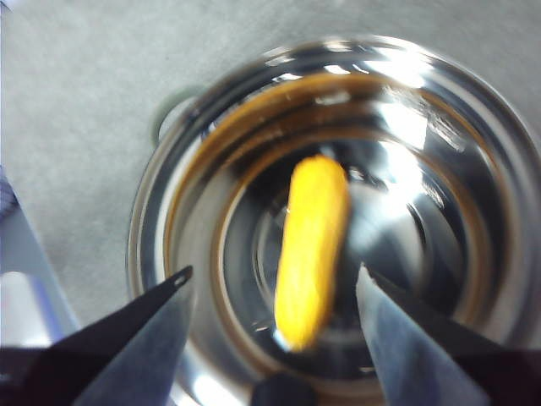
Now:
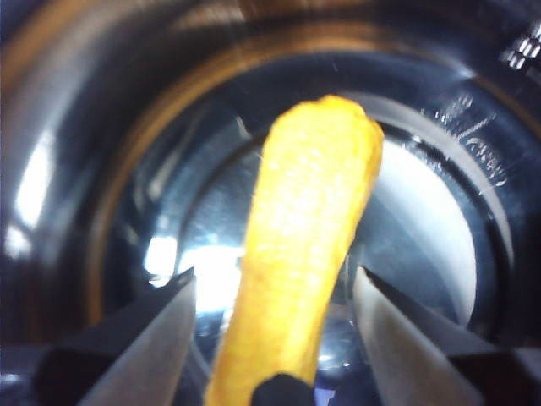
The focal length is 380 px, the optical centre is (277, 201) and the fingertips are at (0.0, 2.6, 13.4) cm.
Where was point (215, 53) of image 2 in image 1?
[265, 154]
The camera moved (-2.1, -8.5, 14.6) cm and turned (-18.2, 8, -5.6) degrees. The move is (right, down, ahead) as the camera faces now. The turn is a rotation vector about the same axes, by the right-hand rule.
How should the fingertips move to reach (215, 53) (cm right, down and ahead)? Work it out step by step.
Same point in image 1: (265, 154)
Lens distortion: small
Without the rotation = (265, 154) rotated by (18.2, -8, 5.6) degrees = (219, 16)
Shift in y = 16 − 53 = -37 px
Pixels from centre = 16 − 201 = -185 px
Depth = (focal length × move down − pixels from centre × move ahead) ÷ shift = (380 × (-8.5) − (-185) × 14.6) ÷ (-37) = (-3230 − (-2701)) ÷ (-37) = -529 ÷ (-37) = 14.3 cm
Right of the camera = (x − centre x) × depth ÷ focal length = (215 − 277) × 14.3 ÷ 380 = -2.3 cm
Down from the camera = (y − centre y) × depth ÷ focal length = (53 − 201) × 14.3 ÷ 380 = -5.6 cm
Offset = (right, down, depth) − fingertips = (-2.3, -5.6, 14.3) − (0.0, 2.6, 13.4) = (-2.3, -8.2, 0.9) cm
Would the fingertips close on that exact spot? no
